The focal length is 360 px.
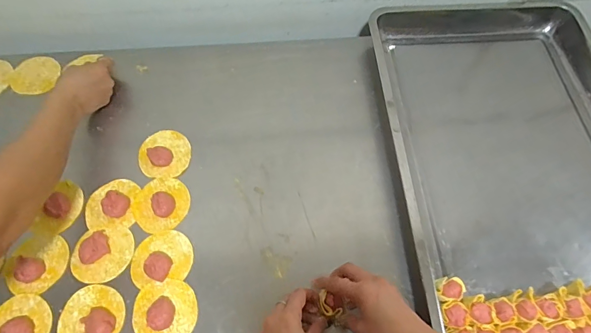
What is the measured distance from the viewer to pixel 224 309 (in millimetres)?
470

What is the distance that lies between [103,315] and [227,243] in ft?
0.57

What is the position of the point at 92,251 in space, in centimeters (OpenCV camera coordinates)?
(-27.5, 11.5, 48.4)

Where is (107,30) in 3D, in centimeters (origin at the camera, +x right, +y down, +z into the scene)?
(-36.9, -26.6, 69.8)

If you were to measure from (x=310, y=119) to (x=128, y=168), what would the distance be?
0.30 metres

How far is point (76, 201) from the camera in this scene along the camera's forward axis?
0.54 meters

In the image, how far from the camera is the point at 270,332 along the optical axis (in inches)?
15.64

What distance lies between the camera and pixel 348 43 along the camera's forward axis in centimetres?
68.0

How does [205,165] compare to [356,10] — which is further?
[356,10]

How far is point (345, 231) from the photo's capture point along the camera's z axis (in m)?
0.51

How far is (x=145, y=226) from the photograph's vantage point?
1.706 ft

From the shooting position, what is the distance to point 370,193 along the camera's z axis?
1.793ft

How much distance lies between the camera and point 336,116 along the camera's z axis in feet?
1.98

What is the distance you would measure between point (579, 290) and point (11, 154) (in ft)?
2.31

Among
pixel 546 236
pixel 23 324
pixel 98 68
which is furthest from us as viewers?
pixel 98 68

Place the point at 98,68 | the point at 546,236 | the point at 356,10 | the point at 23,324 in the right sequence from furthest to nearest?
the point at 356,10
the point at 98,68
the point at 546,236
the point at 23,324

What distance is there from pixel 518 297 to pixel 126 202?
549mm

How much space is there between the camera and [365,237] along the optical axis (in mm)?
511

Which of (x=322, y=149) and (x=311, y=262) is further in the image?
(x=322, y=149)

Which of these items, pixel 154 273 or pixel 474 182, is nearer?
pixel 154 273

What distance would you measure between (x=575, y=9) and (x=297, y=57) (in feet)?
1.70

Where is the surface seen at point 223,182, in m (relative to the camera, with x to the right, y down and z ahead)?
(-0.111, 0.024, 0.549)

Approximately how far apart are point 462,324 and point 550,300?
0.398 ft
